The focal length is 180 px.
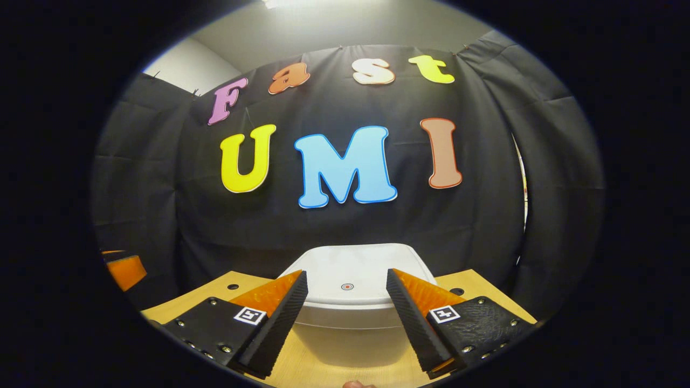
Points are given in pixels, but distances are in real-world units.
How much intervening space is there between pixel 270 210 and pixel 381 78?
0.778 m

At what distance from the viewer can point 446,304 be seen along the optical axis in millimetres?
73

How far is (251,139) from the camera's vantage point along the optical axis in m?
0.605

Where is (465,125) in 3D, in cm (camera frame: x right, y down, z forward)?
(49.0, -34.7, 53.1)

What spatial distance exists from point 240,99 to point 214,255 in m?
0.916

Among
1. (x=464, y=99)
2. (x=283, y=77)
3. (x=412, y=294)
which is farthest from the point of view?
(x=283, y=77)

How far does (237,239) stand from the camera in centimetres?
63.9

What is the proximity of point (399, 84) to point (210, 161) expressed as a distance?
944 millimetres

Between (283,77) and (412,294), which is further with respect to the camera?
(283,77)

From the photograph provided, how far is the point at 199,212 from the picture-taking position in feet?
2.081

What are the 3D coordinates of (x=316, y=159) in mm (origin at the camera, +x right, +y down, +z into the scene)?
(-110, -155, 582)

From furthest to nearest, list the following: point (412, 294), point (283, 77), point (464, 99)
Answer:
point (283, 77) > point (464, 99) > point (412, 294)

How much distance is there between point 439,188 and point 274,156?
2.095ft

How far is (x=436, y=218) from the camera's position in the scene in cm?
58.6

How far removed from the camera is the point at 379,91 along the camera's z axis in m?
0.559

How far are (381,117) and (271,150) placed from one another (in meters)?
0.441

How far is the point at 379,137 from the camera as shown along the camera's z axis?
0.556 m

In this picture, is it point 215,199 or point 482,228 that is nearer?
point 482,228

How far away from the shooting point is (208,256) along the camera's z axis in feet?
2.128

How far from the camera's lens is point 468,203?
1.871ft

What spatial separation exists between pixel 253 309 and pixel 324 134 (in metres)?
0.615

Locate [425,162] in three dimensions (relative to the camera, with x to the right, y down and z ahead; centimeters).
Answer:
(28.0, -14.8, 56.2)
